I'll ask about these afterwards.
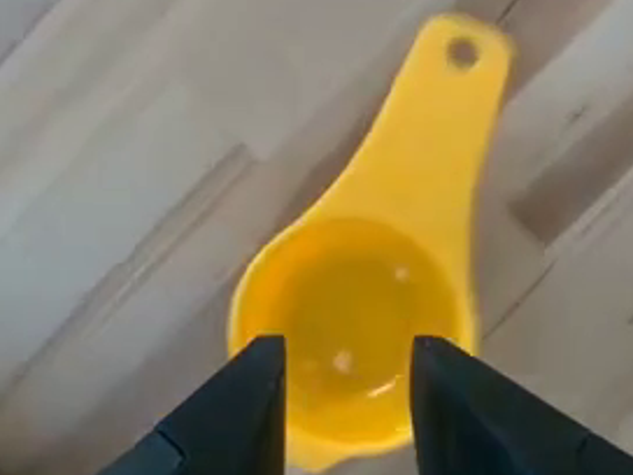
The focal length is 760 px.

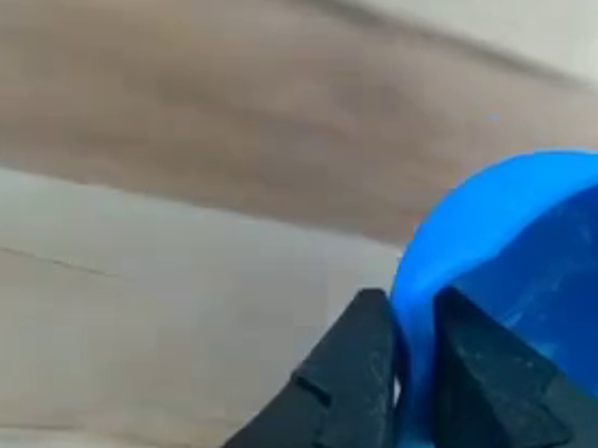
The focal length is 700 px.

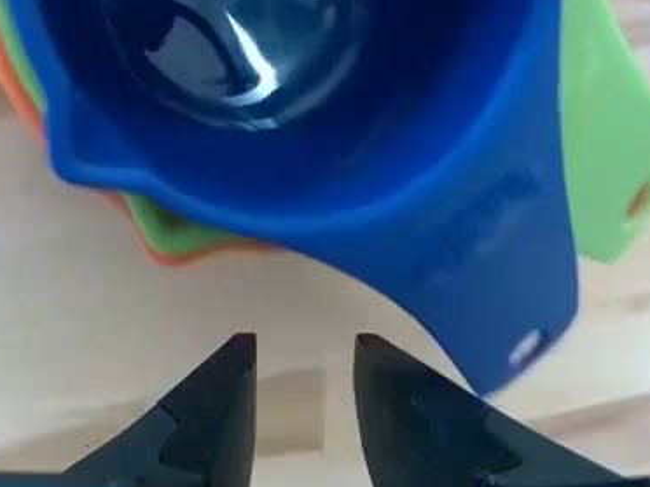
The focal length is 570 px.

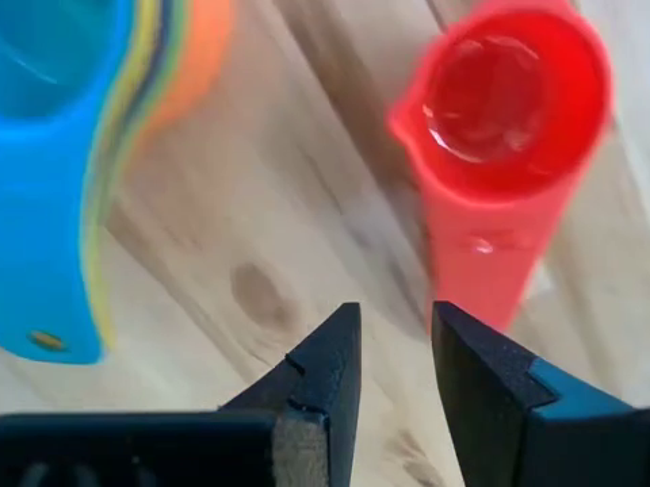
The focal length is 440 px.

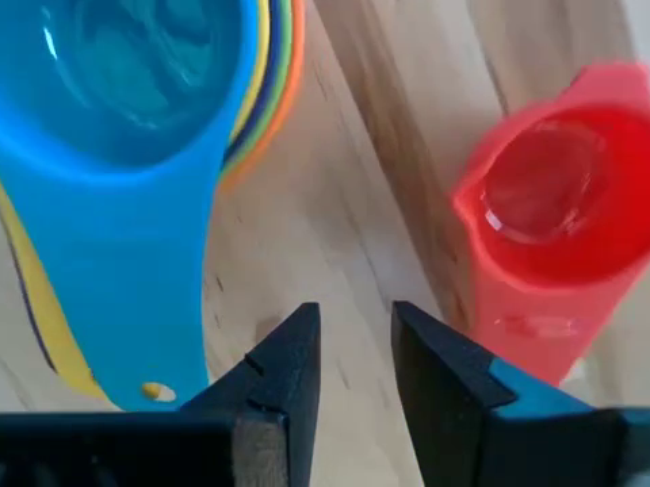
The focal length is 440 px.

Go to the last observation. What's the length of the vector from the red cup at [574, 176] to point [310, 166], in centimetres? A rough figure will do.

9 cm

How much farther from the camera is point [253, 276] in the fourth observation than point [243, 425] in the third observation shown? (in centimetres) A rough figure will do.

10 cm

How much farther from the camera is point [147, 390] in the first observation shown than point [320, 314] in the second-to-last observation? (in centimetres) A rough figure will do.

8 cm

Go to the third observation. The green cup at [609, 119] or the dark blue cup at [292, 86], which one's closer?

the green cup

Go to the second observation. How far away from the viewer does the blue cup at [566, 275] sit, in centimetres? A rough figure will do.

12 cm

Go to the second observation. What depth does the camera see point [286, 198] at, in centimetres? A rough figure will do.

14 cm

